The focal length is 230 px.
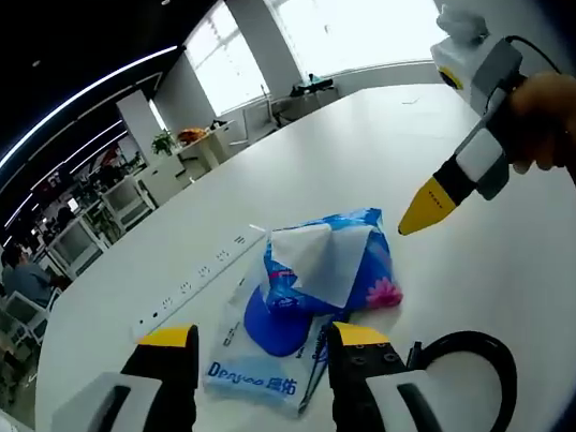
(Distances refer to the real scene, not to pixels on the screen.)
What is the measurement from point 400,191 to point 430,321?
0.234m

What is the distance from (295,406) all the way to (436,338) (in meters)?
0.139

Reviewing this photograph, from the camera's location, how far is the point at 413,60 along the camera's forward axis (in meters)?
1.531

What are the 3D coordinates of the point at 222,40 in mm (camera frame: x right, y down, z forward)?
(-1063, -3097, 2969)

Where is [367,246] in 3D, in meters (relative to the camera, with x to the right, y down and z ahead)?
(0.072, 0.027, 0.195)

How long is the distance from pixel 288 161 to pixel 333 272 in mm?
511

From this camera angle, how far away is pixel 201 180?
2.950 feet

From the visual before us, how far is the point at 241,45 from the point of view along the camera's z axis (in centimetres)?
285.8

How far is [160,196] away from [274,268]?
3199mm

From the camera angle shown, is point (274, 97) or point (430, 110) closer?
point (430, 110)

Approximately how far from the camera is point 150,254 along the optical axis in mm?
500

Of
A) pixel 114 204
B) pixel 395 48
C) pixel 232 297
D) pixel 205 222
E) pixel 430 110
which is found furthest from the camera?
pixel 114 204

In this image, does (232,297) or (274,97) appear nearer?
(232,297)

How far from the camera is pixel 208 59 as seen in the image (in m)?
3.458

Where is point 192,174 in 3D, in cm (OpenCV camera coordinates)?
(-145.6, -65.1, 323.1)

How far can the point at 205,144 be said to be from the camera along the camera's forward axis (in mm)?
3169

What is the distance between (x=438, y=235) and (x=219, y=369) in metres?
0.301

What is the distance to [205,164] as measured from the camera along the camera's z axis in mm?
3319

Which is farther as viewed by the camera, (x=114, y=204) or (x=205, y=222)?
(x=114, y=204)

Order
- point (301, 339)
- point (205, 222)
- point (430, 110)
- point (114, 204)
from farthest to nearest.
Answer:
point (114, 204) > point (430, 110) > point (205, 222) > point (301, 339)

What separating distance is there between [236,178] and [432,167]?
1.875 feet

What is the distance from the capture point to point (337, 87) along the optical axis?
2.273 m

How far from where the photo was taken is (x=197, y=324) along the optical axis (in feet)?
0.882
